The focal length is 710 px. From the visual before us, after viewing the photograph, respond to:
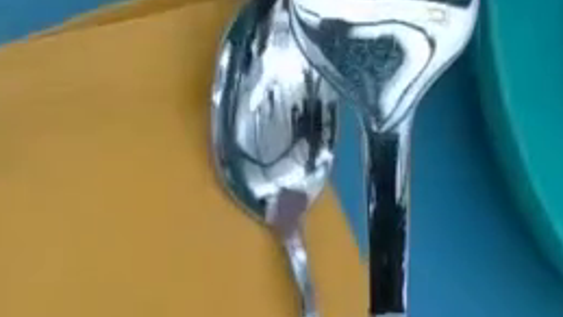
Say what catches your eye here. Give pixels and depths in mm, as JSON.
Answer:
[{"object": "silver metal fork", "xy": [377, 29], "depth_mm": 92}]

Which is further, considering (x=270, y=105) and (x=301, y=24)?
(x=270, y=105)

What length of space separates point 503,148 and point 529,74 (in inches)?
1.61

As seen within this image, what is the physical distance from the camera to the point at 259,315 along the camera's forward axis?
0.211 metres

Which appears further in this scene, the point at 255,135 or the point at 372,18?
the point at 255,135

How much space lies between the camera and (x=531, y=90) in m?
0.260

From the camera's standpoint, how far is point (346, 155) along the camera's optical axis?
23.6cm

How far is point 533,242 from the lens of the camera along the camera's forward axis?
266 mm

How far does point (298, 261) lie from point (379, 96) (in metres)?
0.128

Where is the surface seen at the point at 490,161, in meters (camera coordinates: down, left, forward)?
(0.002, -0.079, 0.264)

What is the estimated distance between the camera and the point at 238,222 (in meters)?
0.213

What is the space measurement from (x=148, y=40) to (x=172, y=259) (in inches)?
2.46

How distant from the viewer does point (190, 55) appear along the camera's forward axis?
0.685ft

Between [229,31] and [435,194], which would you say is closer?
[229,31]

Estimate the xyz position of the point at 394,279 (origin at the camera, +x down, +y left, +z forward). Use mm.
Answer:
(17, -16, 99)

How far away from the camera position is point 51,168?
193 millimetres

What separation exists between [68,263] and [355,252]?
8.8 centimetres

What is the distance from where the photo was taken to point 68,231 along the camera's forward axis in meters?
0.192
